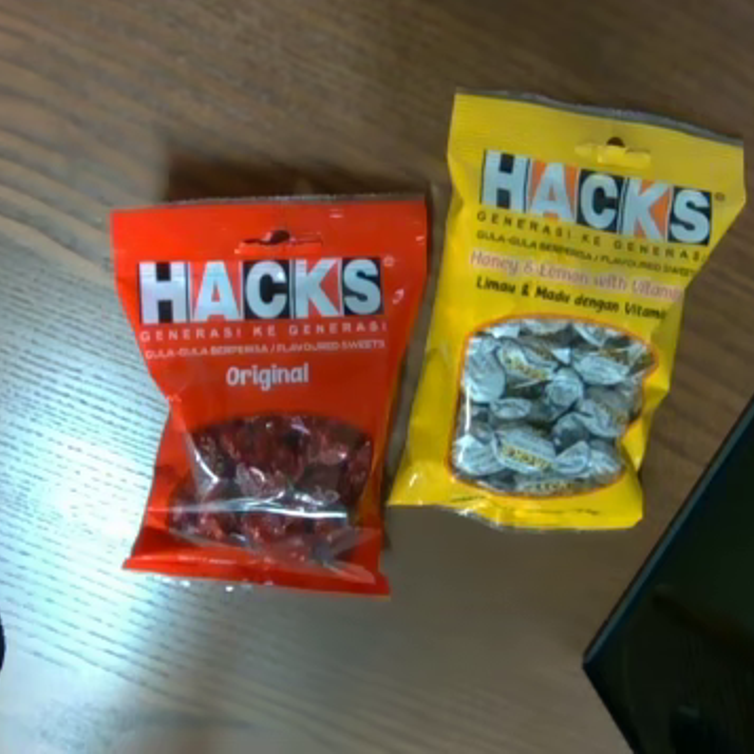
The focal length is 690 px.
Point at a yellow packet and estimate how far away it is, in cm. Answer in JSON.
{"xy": [596, 201], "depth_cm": 25.3}
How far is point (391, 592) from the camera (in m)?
0.318
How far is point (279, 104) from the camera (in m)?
0.255
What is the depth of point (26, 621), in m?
0.314
